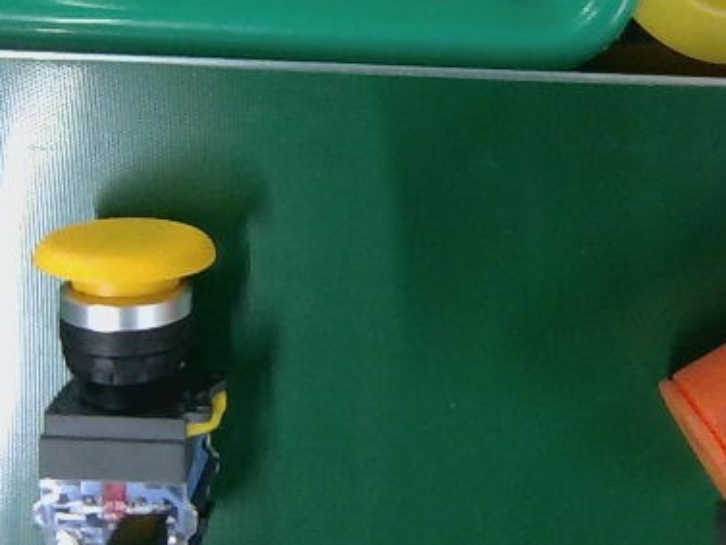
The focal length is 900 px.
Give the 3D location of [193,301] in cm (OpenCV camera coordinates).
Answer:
(-4.1, 0.7, 21.7)

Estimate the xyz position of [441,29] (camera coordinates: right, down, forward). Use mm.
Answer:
(21, -66, 239)

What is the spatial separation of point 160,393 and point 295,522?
5.5cm

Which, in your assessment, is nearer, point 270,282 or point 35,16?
point 270,282

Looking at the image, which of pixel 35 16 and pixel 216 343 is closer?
pixel 216 343

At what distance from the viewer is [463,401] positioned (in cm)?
22.1

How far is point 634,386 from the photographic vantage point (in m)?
0.219

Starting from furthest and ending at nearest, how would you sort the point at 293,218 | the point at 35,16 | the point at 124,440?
the point at 35,16 > the point at 293,218 > the point at 124,440

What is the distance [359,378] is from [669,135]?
0.093 meters

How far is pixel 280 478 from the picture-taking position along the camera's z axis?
0.226 meters

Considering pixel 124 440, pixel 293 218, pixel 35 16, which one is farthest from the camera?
pixel 35 16

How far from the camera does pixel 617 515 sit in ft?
0.743

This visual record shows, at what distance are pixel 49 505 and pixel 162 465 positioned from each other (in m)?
0.028

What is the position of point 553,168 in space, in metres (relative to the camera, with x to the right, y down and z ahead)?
(0.045, -0.024, 0.208)

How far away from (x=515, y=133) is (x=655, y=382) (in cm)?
7.0

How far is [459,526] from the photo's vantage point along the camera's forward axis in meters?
0.228

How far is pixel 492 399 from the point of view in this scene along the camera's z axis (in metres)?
0.221

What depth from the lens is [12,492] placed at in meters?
0.229

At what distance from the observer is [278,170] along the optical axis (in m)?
0.210

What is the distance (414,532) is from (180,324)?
0.081m

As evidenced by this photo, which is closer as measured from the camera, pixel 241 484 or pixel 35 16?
pixel 241 484

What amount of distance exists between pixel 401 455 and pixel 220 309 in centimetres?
5.7

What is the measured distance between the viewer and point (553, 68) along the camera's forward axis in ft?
0.782
